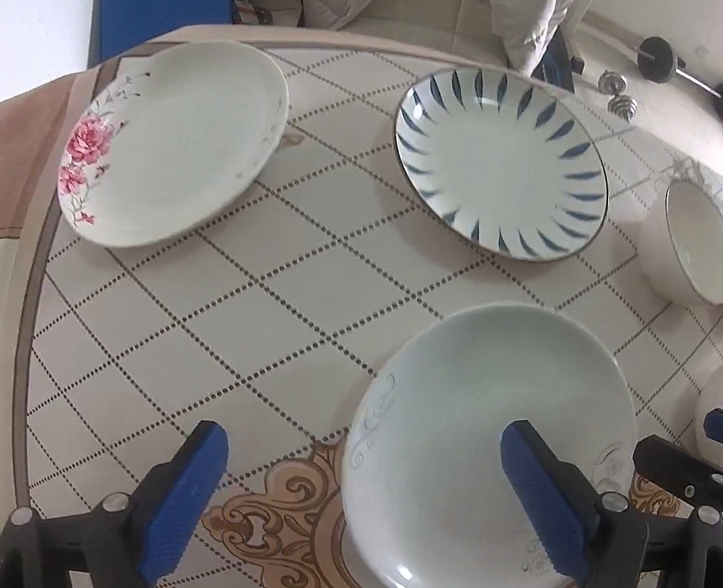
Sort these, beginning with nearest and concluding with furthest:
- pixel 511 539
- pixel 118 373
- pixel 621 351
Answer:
1. pixel 511 539
2. pixel 118 373
3. pixel 621 351

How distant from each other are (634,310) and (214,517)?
0.365 m

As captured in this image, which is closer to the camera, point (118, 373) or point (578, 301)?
point (118, 373)

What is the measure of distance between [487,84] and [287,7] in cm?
73.8

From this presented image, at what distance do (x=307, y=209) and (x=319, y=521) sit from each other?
0.215m

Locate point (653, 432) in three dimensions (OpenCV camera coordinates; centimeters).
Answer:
(25.3, 11.4, 23.5)

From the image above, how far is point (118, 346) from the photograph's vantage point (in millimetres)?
233

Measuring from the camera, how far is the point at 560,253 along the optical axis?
24.1 cm

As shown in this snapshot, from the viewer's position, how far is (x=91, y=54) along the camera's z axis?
53.1 cm

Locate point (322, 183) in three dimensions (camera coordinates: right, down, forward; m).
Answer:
(-0.029, -0.082, 0.268)

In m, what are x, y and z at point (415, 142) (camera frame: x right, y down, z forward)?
(0.041, -0.116, 0.268)

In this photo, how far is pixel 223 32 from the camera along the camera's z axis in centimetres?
30.6

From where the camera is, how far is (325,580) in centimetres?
20.2

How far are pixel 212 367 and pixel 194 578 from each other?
16.2 centimetres

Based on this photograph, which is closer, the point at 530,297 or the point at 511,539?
the point at 511,539

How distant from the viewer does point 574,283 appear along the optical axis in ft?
0.855

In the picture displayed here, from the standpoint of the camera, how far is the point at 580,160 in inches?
10.63

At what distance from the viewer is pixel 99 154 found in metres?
0.261

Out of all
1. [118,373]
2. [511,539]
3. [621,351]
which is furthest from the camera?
[621,351]

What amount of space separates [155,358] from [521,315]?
0.245 m

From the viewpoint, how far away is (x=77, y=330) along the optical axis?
0.765 feet

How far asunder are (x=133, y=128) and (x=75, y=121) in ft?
0.315

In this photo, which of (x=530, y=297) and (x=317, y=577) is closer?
(x=317, y=577)
